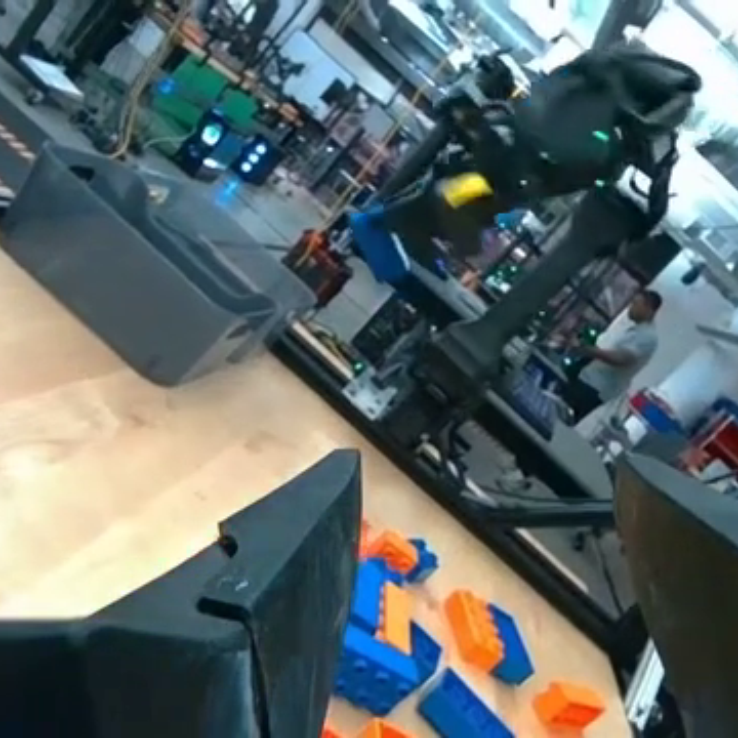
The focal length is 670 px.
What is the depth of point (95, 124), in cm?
408.9
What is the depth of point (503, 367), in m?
0.777
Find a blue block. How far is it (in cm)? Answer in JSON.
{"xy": [513, 669], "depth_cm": 53.8}
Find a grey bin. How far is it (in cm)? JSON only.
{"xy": [185, 300], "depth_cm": 50.0}
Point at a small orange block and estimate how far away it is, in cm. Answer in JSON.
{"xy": [396, 601], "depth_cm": 45.2}
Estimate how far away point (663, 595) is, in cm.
8.6
